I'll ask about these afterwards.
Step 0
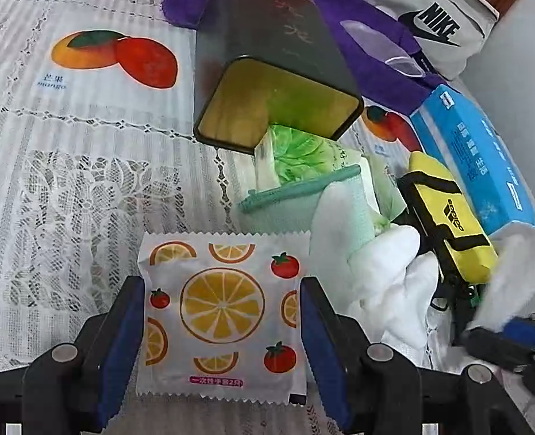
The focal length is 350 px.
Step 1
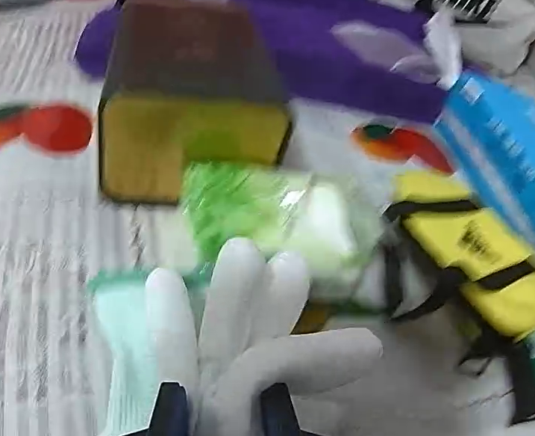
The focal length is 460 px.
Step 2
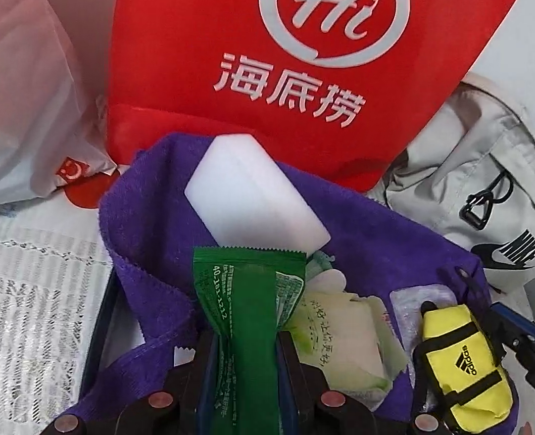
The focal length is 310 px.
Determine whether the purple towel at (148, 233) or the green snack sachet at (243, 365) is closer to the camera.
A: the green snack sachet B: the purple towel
A
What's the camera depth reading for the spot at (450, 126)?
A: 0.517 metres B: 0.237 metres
B
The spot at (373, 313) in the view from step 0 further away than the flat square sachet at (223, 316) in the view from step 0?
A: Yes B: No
A
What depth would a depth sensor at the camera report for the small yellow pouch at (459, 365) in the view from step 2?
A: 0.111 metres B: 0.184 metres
B
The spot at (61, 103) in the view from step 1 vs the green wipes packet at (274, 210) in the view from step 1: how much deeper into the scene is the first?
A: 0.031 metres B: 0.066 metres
B
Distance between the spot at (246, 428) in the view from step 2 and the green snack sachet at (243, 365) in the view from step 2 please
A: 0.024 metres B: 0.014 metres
A
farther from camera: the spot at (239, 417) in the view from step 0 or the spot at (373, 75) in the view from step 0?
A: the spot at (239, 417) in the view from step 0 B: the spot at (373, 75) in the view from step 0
B
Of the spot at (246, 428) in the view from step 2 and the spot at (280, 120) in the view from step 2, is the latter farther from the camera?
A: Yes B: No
A
